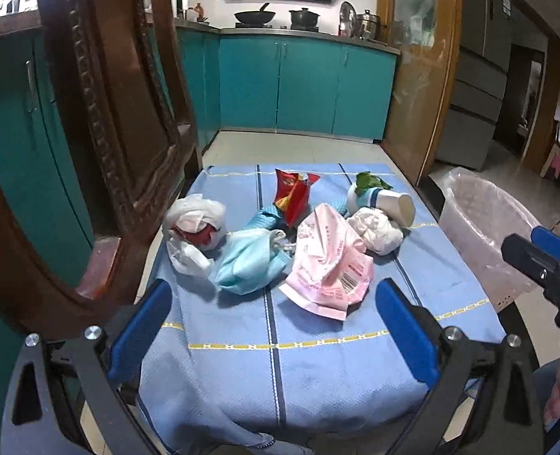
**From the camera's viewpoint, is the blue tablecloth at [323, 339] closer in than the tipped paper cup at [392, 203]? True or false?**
True

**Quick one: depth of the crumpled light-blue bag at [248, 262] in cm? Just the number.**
25.5

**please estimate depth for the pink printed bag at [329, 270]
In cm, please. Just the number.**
25.4

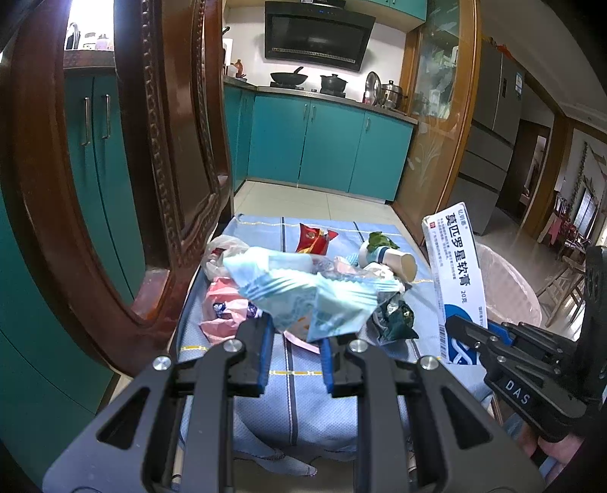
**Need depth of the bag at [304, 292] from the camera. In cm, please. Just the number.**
9.0

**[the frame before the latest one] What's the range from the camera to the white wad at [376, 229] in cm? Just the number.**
30.5

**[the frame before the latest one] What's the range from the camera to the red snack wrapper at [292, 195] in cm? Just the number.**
32.5

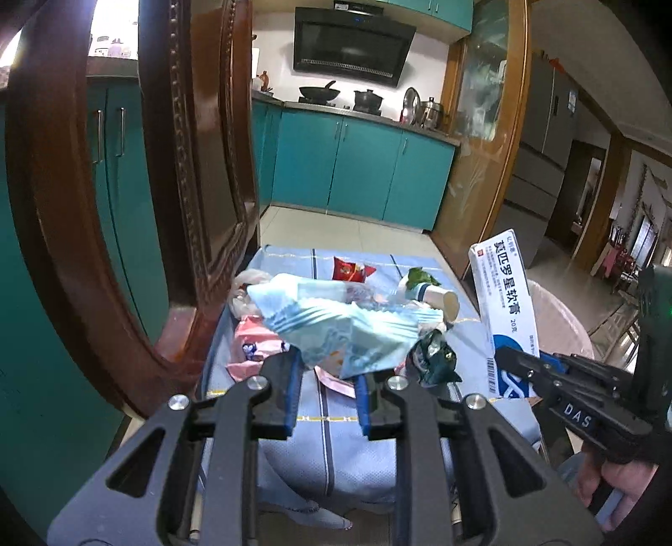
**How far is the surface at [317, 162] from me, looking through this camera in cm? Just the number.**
174.7

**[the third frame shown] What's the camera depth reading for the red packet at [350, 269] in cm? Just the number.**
38.7

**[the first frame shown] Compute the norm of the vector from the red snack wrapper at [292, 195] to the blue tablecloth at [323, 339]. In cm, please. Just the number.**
18.2

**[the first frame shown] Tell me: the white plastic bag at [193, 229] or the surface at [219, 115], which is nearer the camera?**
white plastic bag at [193, 229]

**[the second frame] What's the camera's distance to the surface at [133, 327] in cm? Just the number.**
13.4

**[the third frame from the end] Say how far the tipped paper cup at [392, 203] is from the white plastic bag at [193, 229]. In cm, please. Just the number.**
24.7

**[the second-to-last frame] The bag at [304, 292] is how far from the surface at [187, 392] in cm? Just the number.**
5.8

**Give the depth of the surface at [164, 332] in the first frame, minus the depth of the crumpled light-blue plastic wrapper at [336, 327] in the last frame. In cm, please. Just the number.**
12.9

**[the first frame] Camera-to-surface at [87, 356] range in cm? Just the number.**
4.9

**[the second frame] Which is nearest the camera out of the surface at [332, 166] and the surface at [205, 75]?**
surface at [205, 75]

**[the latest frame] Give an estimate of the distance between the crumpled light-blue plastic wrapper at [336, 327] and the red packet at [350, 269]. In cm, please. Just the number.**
30.1

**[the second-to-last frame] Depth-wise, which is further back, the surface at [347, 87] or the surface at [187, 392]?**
surface at [347, 87]

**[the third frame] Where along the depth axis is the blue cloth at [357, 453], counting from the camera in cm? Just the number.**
21.5

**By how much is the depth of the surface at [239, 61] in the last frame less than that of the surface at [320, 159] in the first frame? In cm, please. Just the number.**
124.2

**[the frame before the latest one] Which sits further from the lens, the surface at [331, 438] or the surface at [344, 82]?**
surface at [344, 82]

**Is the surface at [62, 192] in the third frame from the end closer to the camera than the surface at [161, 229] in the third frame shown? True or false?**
False

